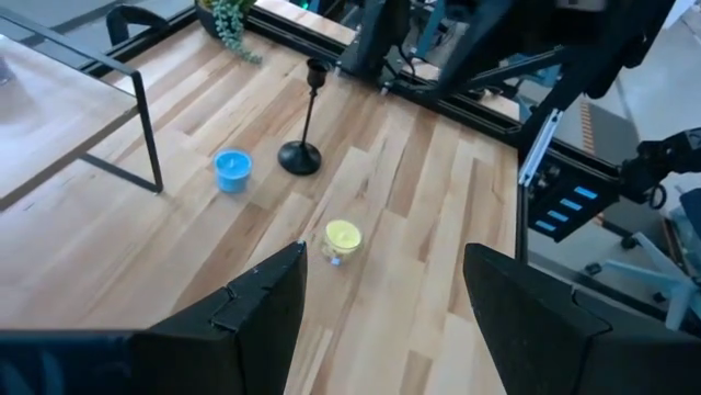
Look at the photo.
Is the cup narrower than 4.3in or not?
Yes
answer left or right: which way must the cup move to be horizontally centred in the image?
right
